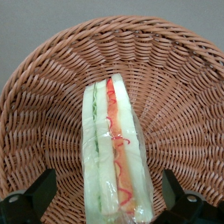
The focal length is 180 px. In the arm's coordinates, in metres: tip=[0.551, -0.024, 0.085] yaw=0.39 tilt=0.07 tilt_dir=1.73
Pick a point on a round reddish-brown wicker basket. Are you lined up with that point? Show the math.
Round reddish-brown wicker basket: at (197, 84)
Going straight down, the gripper lands at: (110, 172)
Error right in the image ≈ 0.103 m
Error up in the image ≈ 0.081 m
Image right, in the arm's axes = (cos(yaw), sin(yaw)) = (cos(0.39), sin(0.39)) = (0.925, 0.380)
Image up, in the arm's axes = (-sin(yaw), cos(yaw)) = (-0.380, 0.925)
Move = error right × image right + error up × image up = 0.103 × (0.925, 0.380) + 0.081 × (-0.380, 0.925) = (0.064, 0.114) m
New position = tip + move = (0.551, -0.024) + (0.064, 0.114) = (0.615, 0.090) m
Distance to move = √(0.064² + 0.114²) = 0.131 m
Lined up (within 0.02 m)? 0.131 ≥ 0.02, so no
